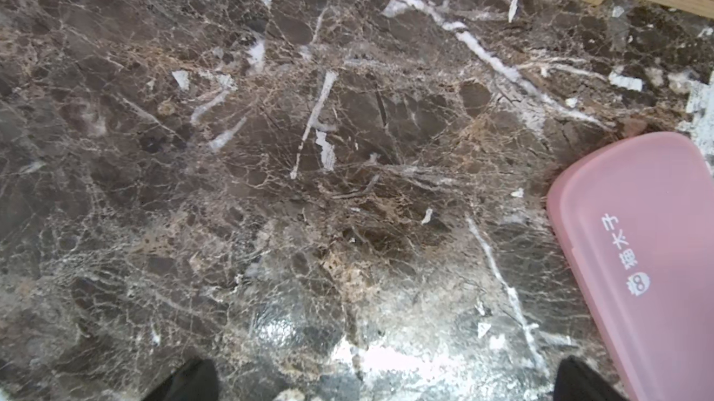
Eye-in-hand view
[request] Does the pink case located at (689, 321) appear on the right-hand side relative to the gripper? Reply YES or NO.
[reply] YES.
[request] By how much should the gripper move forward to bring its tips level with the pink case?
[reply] Around 60mm.
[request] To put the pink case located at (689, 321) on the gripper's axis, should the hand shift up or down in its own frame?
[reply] Down.
